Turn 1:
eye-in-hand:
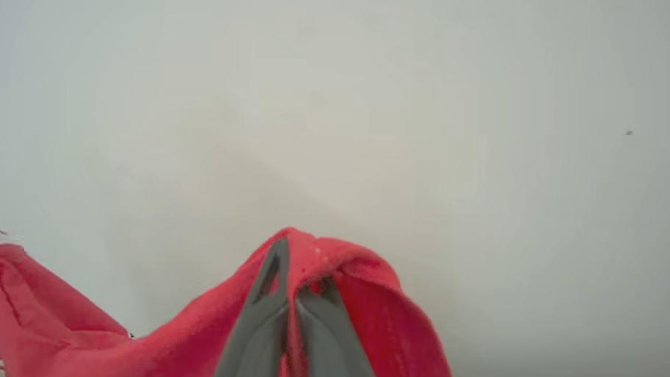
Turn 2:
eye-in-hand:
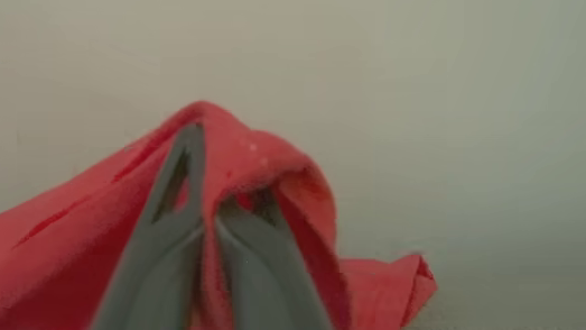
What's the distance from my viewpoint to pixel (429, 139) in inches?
14.5 inches
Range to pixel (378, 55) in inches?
13.5 inches
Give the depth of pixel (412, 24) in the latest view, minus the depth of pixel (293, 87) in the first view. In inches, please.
-2.2 inches
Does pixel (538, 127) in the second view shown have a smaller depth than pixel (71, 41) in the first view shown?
yes
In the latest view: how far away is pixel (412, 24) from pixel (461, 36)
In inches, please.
1.2 inches
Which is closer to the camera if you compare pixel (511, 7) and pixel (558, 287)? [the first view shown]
pixel (511, 7)
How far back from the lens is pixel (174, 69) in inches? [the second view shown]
13.9 inches
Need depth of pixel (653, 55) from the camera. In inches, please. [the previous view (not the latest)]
13.1 inches
